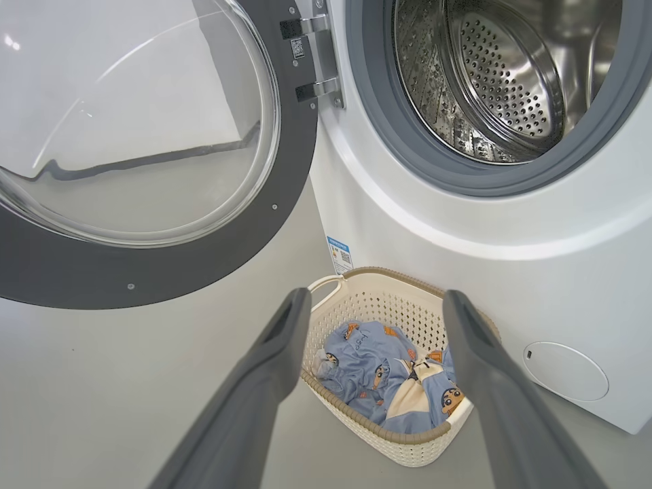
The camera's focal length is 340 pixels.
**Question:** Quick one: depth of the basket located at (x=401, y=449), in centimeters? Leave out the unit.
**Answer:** 37.3

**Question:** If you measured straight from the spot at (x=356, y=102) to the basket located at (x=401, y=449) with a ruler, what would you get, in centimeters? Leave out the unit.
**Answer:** 43.4

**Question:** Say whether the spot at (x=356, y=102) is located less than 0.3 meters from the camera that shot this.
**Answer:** No.

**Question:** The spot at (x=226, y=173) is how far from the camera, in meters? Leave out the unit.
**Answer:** 0.455

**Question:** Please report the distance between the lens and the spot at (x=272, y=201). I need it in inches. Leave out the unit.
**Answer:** 19.3

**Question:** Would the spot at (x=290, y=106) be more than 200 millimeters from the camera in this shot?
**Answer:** Yes.

